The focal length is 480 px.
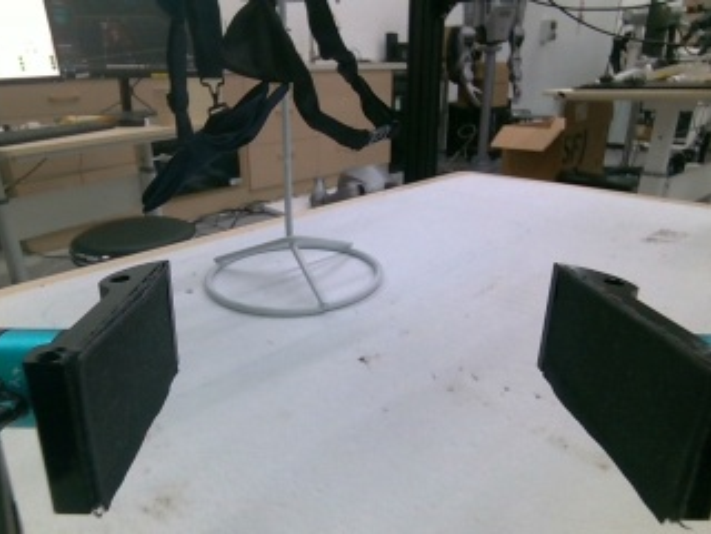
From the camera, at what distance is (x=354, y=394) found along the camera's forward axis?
240mm

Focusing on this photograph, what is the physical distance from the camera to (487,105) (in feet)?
11.431

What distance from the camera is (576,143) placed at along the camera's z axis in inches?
90.63

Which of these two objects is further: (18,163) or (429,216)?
(18,163)

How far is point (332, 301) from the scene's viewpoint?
1.082 feet

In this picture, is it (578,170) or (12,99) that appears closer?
(12,99)

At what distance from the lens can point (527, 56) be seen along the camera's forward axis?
402.5cm

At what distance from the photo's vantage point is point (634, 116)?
147.70 inches

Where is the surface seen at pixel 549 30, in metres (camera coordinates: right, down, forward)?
(1.490, -1.830, 3.859)

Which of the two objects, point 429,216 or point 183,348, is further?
point 429,216

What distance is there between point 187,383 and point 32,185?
244.0 centimetres

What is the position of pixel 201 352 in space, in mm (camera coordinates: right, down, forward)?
(-90, 50, 273)

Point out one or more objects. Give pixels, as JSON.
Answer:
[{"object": "white wire stand", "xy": [292, 279]}]

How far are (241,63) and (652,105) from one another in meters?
1.958

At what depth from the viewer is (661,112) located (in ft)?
5.962

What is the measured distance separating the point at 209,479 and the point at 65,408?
0.143 meters

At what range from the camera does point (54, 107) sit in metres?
2.092

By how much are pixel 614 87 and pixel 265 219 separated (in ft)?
5.889
